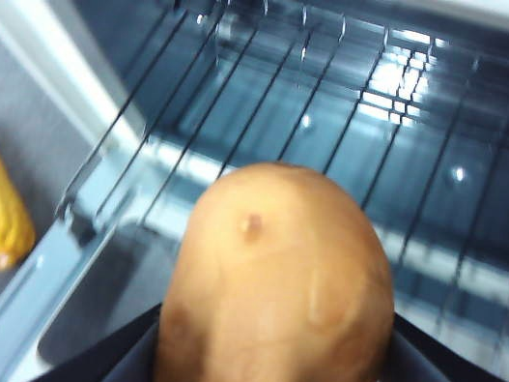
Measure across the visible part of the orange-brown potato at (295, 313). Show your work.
Physical size ~ 5.6 cm
Opposite edges: (160, 313), (393, 313)
Size in the image = 393 - 160 = 233 px
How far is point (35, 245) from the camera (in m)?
0.29
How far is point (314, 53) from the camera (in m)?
0.29
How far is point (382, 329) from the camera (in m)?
0.10
